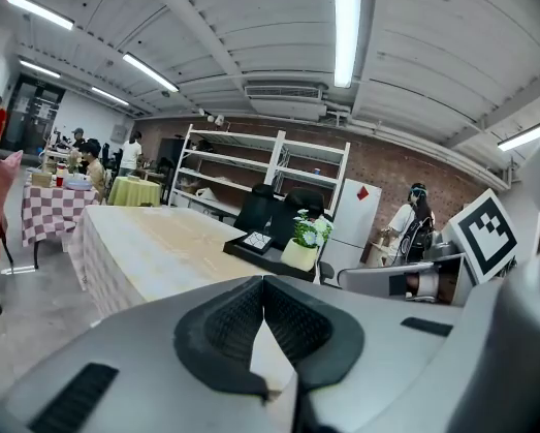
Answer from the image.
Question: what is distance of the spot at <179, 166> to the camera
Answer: about 2.69 metres

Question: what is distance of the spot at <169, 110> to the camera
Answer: about 3.51 metres

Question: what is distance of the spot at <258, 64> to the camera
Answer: about 1.71 metres

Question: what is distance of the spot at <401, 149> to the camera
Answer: about 2.18 metres

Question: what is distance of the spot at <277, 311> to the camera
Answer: about 0.09 metres

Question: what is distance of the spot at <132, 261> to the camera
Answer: about 0.27 metres

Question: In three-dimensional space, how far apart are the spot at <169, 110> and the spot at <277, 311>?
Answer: about 5.56 metres

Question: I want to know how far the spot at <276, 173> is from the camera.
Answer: about 2.34 metres

